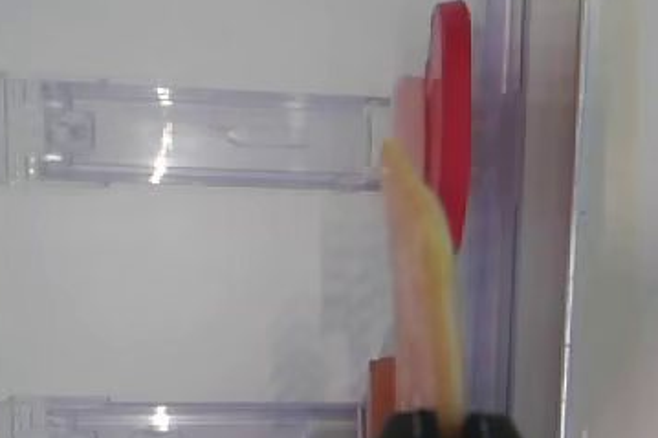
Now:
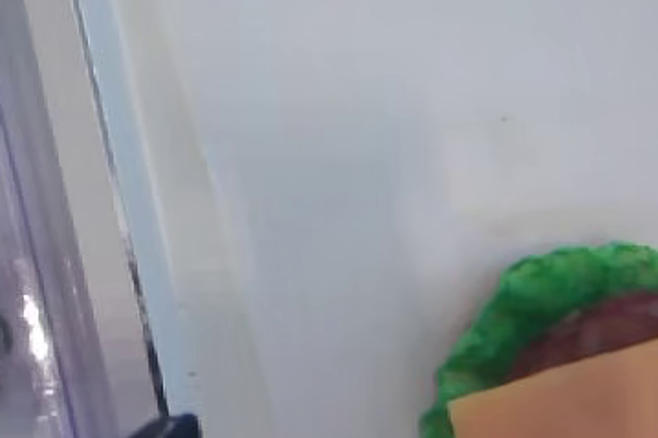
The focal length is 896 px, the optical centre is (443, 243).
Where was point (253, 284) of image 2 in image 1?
[645, 157]
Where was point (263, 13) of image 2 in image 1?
out of view
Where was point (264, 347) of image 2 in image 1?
[641, 207]
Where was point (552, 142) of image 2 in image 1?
out of view
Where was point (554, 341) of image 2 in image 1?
out of view
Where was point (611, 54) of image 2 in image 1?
out of view
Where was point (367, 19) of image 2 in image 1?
out of view
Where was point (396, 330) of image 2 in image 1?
out of view
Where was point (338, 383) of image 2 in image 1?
out of view
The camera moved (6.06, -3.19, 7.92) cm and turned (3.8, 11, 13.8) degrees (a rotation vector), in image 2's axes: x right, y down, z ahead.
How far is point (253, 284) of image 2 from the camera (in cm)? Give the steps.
Match in image 1: (645, 157)
Lens distortion: small
Corrected for the turn = (645, 157) rotated by (-3.8, -11, -13.8) degrees = (452, 193)
Disparity in x = 452 - 253 = 199 px
Pixels from centre = 452 - 443 = 9 px
Depth = (focal length * move right - pixels from centre * move ahead) / disparity = (896 * 6.06 - 9 * 7.92) / 199 = (5429.76 - 71.28) / 199 = 5358.48 / 199 = 26.9 cm
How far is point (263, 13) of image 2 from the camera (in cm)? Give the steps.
Match in image 1: out of view, so can't triangulate
Depth by eye ~ 27.3 cm
